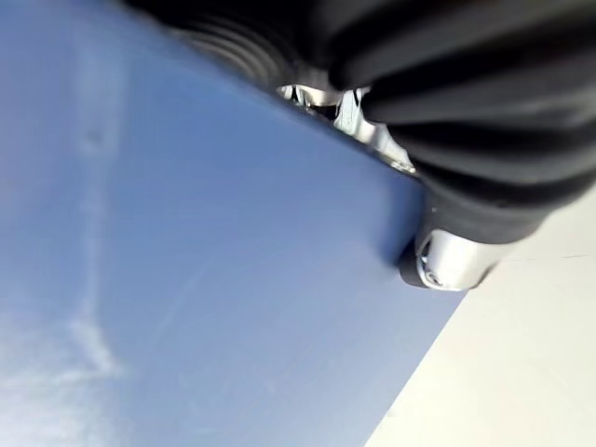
1. What's the 3D distance the point at column 436, row 328 to the point at column 302, row 405?
7cm
2. What's the 3D distance the point at column 428, row 152 to the point at column 271, row 380?
8cm
3. What's the 3D distance the point at column 273, row 252 to the point at column 342, row 211?
2cm
